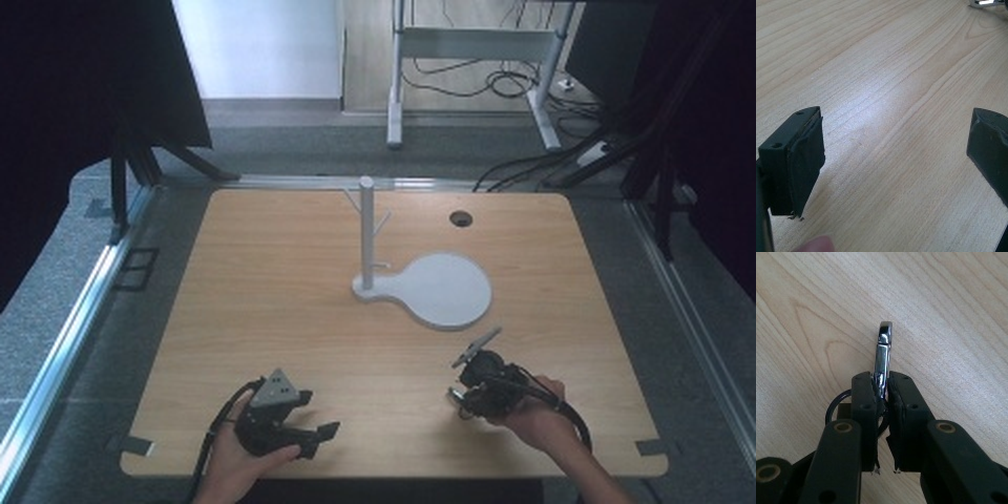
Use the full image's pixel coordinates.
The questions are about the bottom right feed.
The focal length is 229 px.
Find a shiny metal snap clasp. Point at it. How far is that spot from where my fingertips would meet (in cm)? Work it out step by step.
Where the fingertips would meet: pixel (878, 391), depth ≈ 11.2 cm
Shiny metal snap clasp: pixel (883, 351), depth ≈ 9.5 cm
Forward = object depth - fingertip depth = 9.5 - 11.2 = -1.7 cm
Right of the fingertips ≈ 0.1 cm
Down from the fingertips ≈ -1.8 cm
Straight-line distance = √(forward² + right² + down²) = √((-1.7)² + 0.1² + (-1.8)²) = 2.5 cm
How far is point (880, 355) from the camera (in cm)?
9.5
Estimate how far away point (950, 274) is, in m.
0.13
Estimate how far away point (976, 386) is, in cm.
12.6
